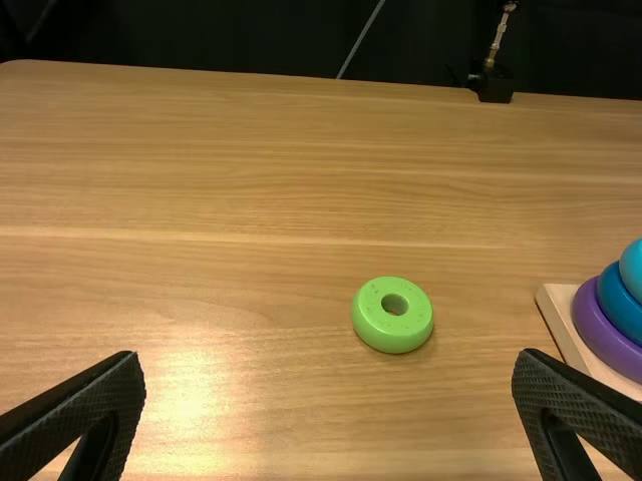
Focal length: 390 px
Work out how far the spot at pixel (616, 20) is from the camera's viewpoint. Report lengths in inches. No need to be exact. ~25 in.
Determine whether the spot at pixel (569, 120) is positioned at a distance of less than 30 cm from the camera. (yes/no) No.
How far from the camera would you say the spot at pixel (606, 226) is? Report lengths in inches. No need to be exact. ~14 in.
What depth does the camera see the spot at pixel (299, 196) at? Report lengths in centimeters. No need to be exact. ~36 cm.
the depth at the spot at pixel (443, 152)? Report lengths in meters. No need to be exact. ~0.44 m.
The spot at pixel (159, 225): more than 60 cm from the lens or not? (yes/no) No.
